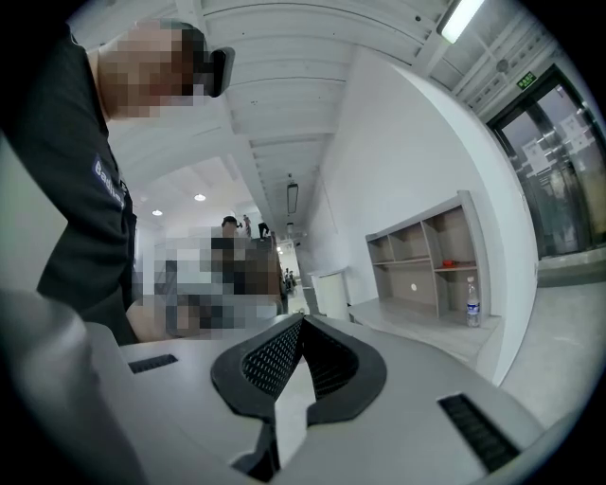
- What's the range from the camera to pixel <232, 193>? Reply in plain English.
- Pixel <232, 193> appears at a camera distance of 410 cm.
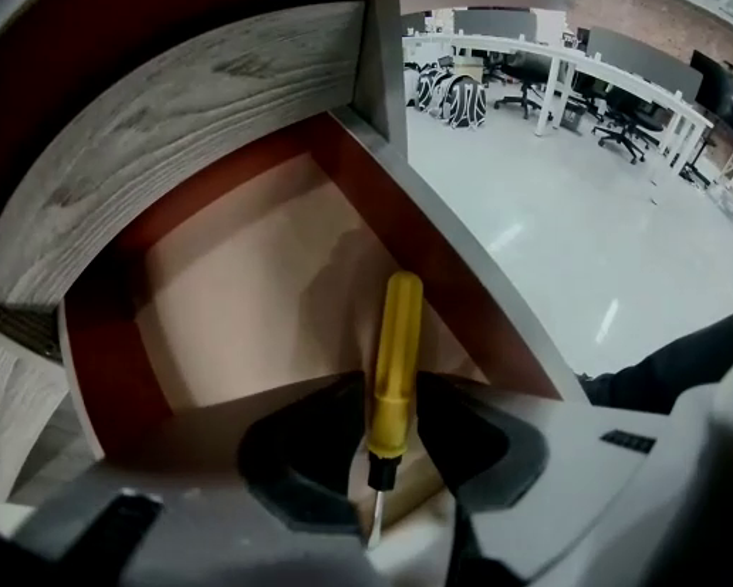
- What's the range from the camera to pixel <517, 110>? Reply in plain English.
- Pixel <517, 110> appears at a camera distance of 156 cm.
